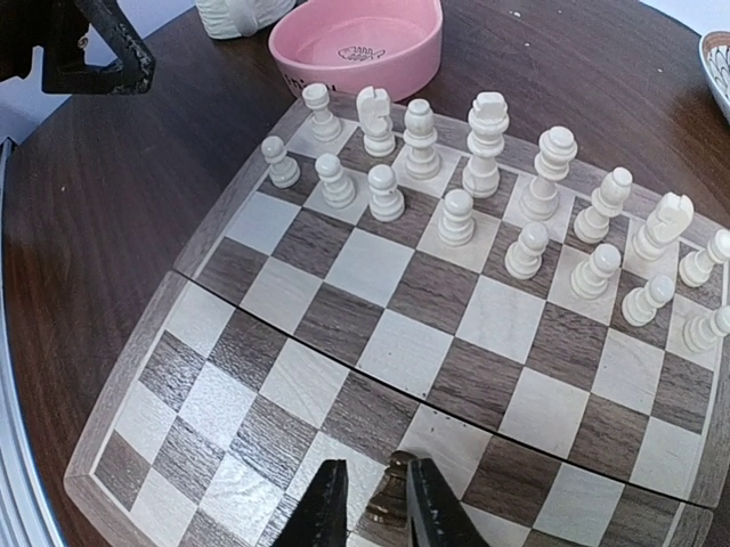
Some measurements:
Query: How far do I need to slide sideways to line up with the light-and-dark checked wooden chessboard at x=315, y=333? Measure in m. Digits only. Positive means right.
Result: -0.025
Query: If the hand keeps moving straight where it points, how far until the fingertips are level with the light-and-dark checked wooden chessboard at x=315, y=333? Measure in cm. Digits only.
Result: 7.3
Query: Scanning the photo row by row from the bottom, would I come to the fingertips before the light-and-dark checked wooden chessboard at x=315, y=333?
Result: yes
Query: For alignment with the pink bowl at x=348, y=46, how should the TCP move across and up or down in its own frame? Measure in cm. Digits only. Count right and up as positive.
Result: -2.0, 14.1
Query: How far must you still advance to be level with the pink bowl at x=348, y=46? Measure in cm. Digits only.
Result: 25.6
